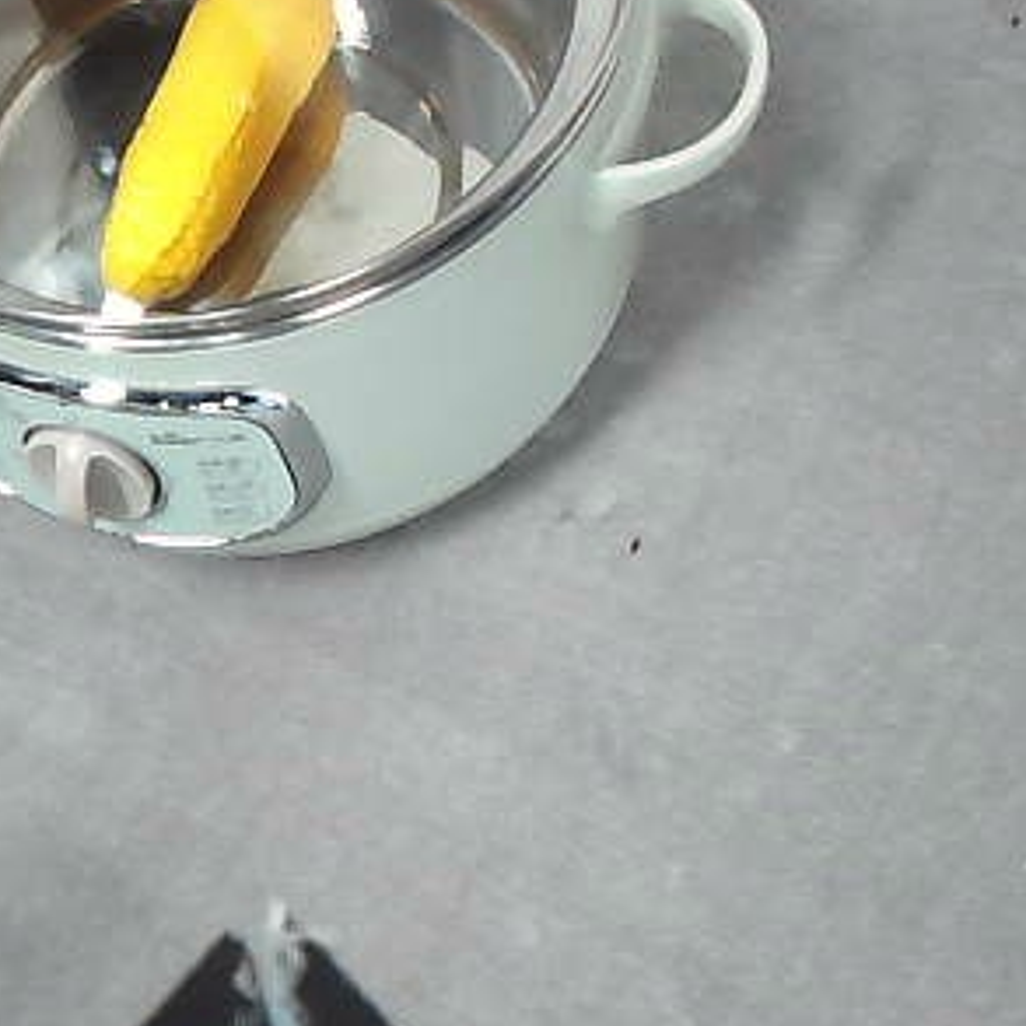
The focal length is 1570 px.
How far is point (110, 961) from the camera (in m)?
0.476
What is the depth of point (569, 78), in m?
0.401
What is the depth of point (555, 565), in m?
0.501
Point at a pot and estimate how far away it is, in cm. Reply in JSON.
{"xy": [435, 302], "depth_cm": 39.8}
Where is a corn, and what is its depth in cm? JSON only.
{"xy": [257, 40], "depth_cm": 47.9}
